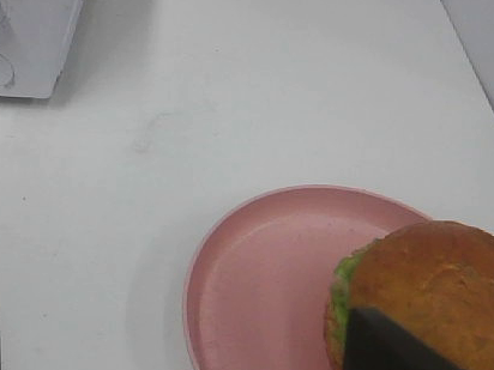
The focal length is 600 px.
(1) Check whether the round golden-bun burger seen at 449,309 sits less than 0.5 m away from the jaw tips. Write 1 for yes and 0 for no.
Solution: 1
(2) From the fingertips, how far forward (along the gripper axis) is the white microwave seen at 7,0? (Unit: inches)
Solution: Approx. 14.8 in.
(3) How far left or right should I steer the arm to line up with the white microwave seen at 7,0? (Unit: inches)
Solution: Should be 4.6 in to the left.
